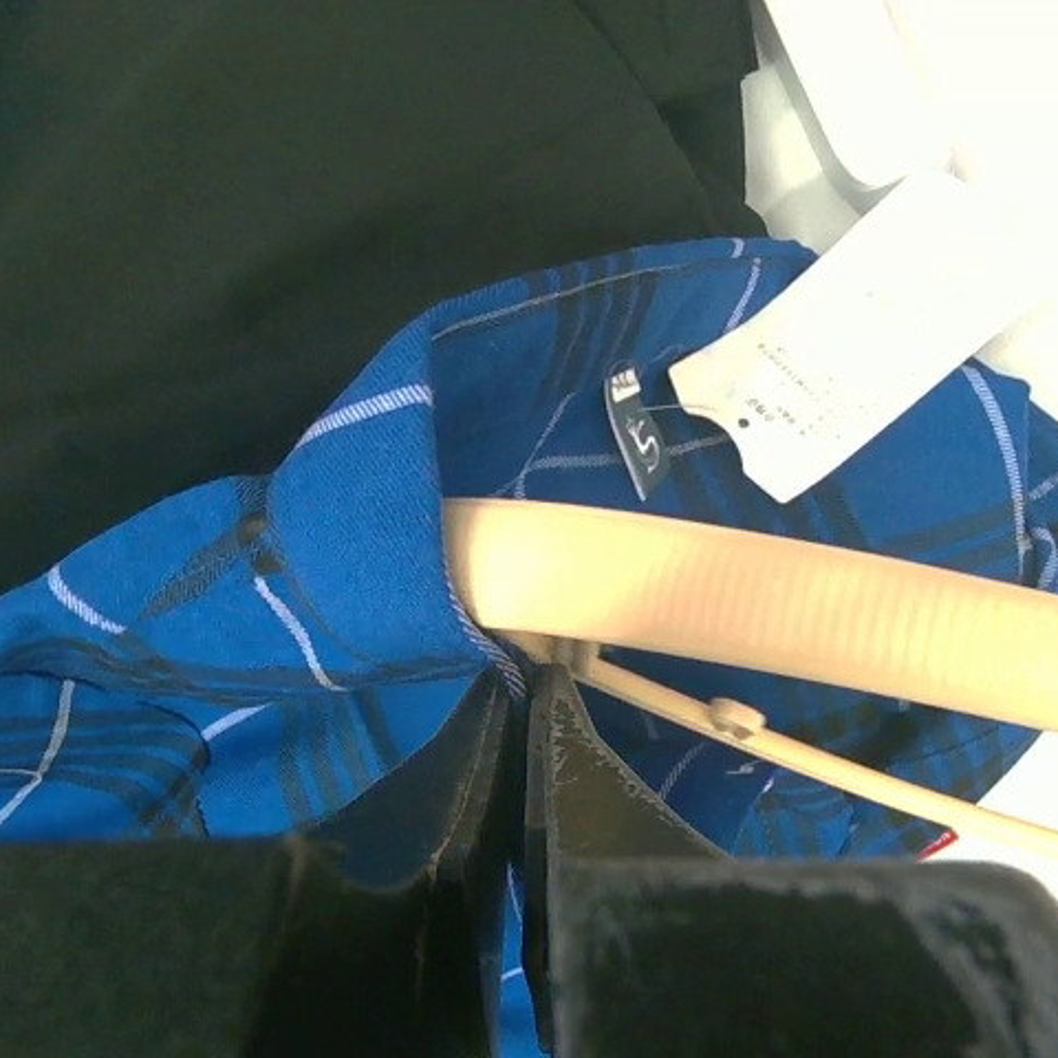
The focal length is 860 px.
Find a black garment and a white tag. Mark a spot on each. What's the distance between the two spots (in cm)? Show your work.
Black garment: at (148, 219), depth: about 22.7 cm
White tag: at (922, 281), depth: about 23.1 cm
Difference across the image: about 20.9 cm
Depth difference = 23.1 - 22.7 = 0.4 cm
Distance = sqrt(difference across the image^2 + depth difference^2) = sqrt(20.9^2 + 0.4^2) = 20.9 cm
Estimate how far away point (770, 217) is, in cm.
26.7
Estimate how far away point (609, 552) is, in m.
0.135
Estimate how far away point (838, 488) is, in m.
0.224
